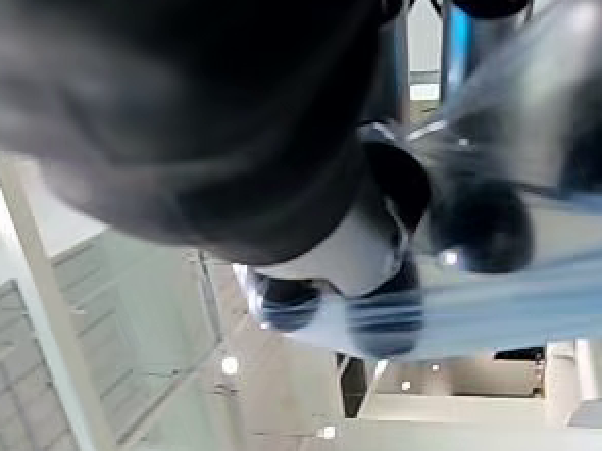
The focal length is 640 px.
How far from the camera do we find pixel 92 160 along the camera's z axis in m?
0.064

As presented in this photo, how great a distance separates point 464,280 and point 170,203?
0.248 feet

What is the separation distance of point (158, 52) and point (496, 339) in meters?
0.102

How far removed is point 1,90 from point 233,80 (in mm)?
20

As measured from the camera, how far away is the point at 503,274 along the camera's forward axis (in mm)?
125

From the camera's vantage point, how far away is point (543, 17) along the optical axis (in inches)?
4.62

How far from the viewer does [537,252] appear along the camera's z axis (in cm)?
12.2

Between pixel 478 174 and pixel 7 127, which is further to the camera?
pixel 478 174

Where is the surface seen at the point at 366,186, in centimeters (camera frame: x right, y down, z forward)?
(1.0, -0.6, 9.4)

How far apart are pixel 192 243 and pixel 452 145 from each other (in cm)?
6.7

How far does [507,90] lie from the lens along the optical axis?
0.397 feet

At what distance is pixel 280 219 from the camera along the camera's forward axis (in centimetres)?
7.5

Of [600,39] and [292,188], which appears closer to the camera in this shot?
[292,188]

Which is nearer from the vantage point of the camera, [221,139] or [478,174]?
[221,139]

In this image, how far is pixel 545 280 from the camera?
4.87 inches

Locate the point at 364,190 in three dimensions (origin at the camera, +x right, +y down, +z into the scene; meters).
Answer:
(0.009, -0.005, 0.093)

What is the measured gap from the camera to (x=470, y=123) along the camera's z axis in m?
0.125

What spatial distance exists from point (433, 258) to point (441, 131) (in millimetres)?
25

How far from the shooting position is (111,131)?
0.059m

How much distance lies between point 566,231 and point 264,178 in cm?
7.5

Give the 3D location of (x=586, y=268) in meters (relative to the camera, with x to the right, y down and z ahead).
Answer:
(0.055, 0.008, 0.121)
